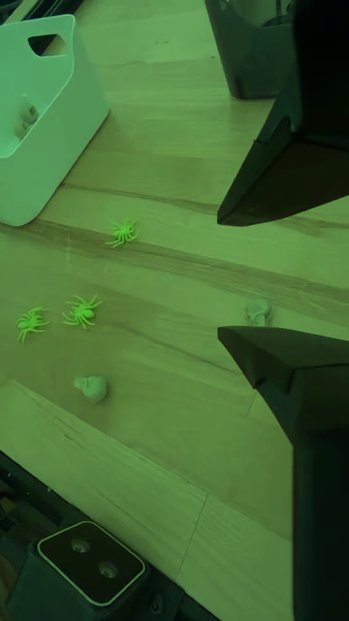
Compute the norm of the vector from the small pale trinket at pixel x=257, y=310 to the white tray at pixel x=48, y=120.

25.6 cm

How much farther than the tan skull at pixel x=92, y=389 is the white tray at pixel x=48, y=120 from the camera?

8.0 cm

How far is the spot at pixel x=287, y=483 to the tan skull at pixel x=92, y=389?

12.7 cm

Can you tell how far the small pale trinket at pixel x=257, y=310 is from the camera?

20.5 cm

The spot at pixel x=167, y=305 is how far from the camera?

22.9 cm

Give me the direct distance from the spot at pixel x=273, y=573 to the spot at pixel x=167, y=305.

16.0 cm

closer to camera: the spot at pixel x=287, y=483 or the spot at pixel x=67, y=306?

The spot at pixel x=287, y=483

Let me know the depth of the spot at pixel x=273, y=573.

15.0 cm

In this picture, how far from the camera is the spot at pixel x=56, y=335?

24.9 cm

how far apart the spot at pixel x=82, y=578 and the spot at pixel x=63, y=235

25.1 cm

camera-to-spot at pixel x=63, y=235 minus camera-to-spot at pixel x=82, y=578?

16.0 cm

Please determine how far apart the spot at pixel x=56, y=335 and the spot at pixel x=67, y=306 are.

2.5 cm

